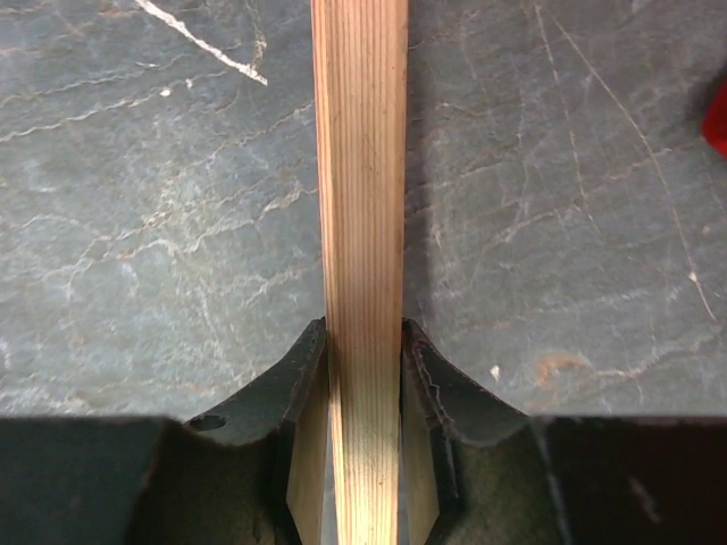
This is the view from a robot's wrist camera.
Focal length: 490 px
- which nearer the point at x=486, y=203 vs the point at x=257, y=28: The point at x=257, y=28.
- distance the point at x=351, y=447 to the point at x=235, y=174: 0.086m.
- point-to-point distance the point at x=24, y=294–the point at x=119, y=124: 0.067m.
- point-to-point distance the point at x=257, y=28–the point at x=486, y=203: 0.082m.
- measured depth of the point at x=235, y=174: 0.145m.
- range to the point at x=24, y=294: 0.159m.
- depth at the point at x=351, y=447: 0.140m.
